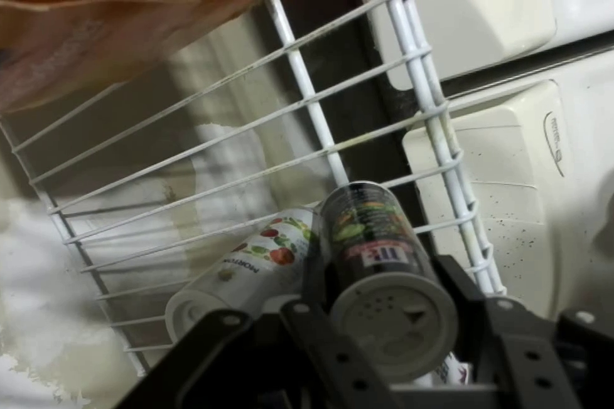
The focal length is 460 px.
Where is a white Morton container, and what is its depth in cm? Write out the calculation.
Location: (252, 266)
Opposite edges: (170, 337), (311, 238)
Apparent span = √((311 − 170)² + (337 − 238)²) = 172 px
True span ≈ 7.5 cm
Distance = focal length × true span / apparent span = 460 × 7.5 / 172 = 20.1 cm
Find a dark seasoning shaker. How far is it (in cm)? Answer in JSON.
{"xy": [371, 234], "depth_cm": 16.4}
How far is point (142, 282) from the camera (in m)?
0.44
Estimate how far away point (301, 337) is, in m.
0.11
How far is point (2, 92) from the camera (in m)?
0.16
